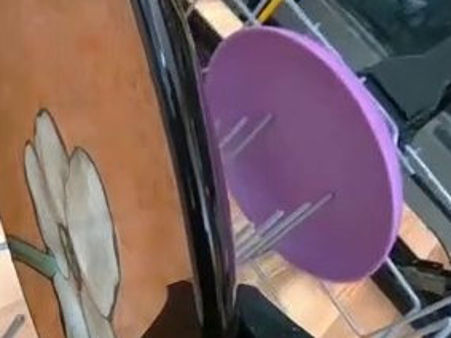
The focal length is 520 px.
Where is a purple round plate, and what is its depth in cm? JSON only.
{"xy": [316, 157], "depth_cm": 34.9}
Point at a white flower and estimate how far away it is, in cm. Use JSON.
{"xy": [64, 180], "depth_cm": 14.5}
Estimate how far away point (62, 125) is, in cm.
13.7
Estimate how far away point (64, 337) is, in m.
0.170
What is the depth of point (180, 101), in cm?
7.4
